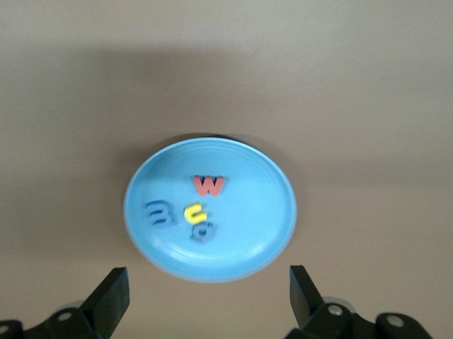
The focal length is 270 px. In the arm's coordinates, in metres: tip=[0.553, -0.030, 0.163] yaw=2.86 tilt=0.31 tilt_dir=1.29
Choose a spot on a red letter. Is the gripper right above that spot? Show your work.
Red letter: pixel (205, 186)
Where the gripper would land: (216, 164)
Offset right in the picture ≈ -0.014 m
Offset up in the picture ≈ -0.028 m
Picture right, in the arm's axes = (cos(yaw), sin(yaw)) = (cos(2.86), sin(2.86)) = (-0.961, 0.278)
Picture up, in the arm's axes = (-sin(yaw), cos(yaw)) = (-0.278, -0.961)
Move = offset right × picture right + offset up × picture up = -0.014 × (-0.961, 0.278) + (-0.028) × (-0.278, -0.961) = (0.021, 0.023) m
New position = tip + move = (0.553, -0.030) + (0.021, 0.023) = (0.574, -0.007) m
Distance to move = √(0.021² + 0.023²) = 0.031 m
Lined up (within 0.02 m)? 0.031 ≥ 0.02, so no
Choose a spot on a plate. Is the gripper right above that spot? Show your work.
Plate: pixel (209, 204)
Where the gripper would land: (216, 164)
Offset right in the picture ≈ -0.009 m
Offset up in the picture ≈ -0.054 m
Picture right, in the arm's axes = (cos(yaw), sin(yaw)) = (cos(2.86), sin(2.86)) = (-0.961, 0.278)
Picture up, in the arm's axes = (-sin(yaw), cos(yaw)) = (-0.278, -0.961)
Move = offset right × picture right + offset up × picture up = -0.009 × (-0.961, 0.278) + (-0.054) × (-0.278, -0.961) = (0.024, 0.049) m
New position = tip + move = (0.553, -0.030) + (0.024, 0.049) = (0.577, 0.019) m
Distance to move = √(0.024² + 0.049²) = 0.055 m
Lined up (within 0.02 m)? 0.055 ≥ 0.02, so no
